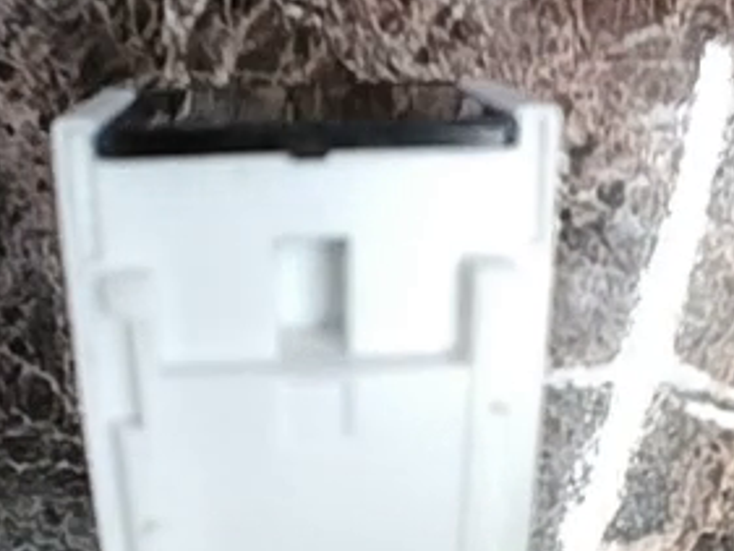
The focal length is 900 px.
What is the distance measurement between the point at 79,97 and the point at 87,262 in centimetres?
12.1

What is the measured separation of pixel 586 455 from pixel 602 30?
8.3cm

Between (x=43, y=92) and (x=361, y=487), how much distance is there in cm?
13.0

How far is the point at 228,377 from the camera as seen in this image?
5.0 cm

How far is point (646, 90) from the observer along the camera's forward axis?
0.554 ft

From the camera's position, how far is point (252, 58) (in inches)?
6.35

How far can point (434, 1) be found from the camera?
16.5 centimetres

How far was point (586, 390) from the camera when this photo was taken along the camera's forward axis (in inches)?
6.61

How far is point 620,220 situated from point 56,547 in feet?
0.409

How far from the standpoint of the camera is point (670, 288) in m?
0.169

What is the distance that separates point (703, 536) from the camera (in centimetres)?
17.1

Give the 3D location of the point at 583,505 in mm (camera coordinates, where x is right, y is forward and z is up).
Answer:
(43, 168, -45)

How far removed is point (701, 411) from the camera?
0.559ft

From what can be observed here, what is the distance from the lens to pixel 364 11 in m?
0.163

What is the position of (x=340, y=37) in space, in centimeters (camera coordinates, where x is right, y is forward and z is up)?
(-0.5, 16.3, 4.4)

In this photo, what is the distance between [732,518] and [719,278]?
0.050 meters

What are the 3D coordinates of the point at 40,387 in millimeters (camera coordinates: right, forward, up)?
(-60, 158, -21)
